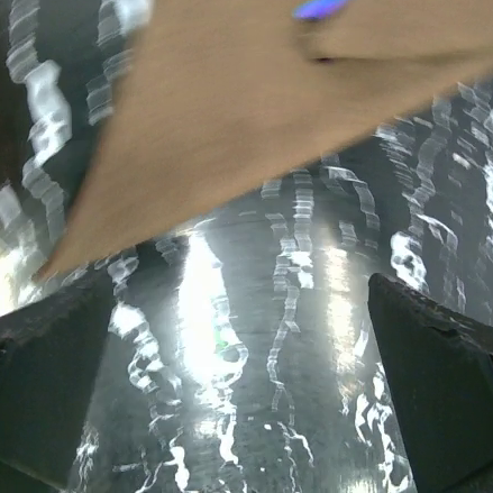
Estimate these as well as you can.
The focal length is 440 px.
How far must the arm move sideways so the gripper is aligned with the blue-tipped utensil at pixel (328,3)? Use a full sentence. The TCP must translate sideways to align with the blue-tipped utensil at pixel (328,3), by 6 cm to the right.
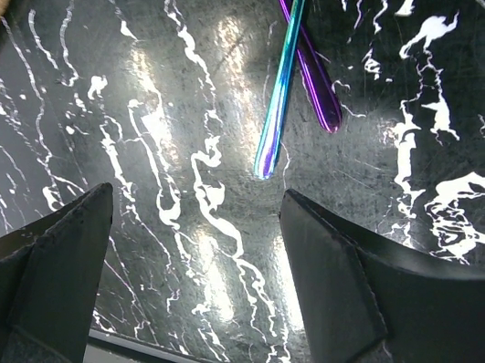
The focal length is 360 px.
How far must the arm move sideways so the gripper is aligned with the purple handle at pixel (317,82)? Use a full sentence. The TCP must translate sideways to align with the purple handle at pixel (317,82), by 6 cm to the right.
